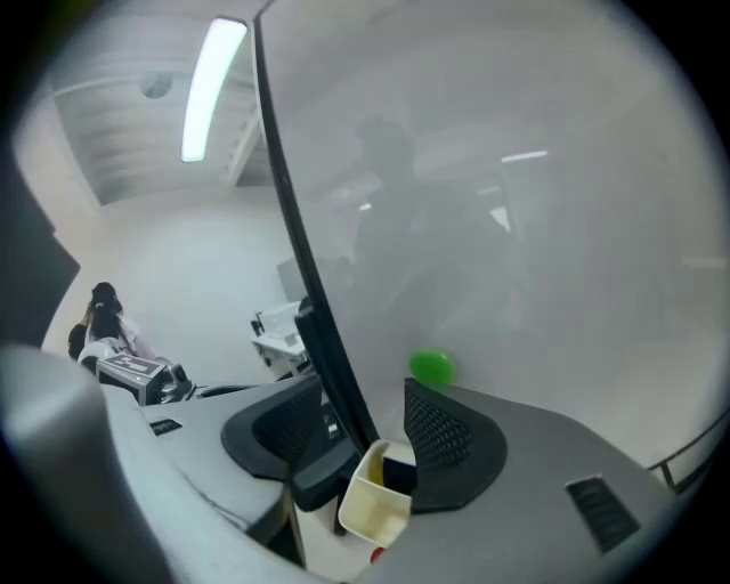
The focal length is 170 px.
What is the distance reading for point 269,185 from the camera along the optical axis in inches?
88.00

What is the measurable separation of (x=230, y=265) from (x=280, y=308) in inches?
40.29

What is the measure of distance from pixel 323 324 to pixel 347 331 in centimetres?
2.4

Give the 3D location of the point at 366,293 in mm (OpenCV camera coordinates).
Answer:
(1, 3, 137)

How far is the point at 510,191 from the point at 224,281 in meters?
2.447

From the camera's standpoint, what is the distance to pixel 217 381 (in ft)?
4.920

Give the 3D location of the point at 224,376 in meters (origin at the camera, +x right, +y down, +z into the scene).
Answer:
(-1.673, 1.023, 1.570)

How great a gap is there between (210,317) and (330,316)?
2.272 metres

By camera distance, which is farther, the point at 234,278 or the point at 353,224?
the point at 234,278

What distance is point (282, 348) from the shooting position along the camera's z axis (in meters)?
1.312

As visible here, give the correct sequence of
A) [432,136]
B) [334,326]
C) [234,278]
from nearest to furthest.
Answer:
[432,136] < [334,326] < [234,278]

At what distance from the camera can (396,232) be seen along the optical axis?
111 millimetres

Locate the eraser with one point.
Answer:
[398, 471]

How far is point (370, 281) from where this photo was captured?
133 millimetres

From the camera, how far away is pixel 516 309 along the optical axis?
0.086 meters

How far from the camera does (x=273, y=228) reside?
2.258m

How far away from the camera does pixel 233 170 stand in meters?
1.574

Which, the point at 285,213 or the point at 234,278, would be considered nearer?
the point at 285,213
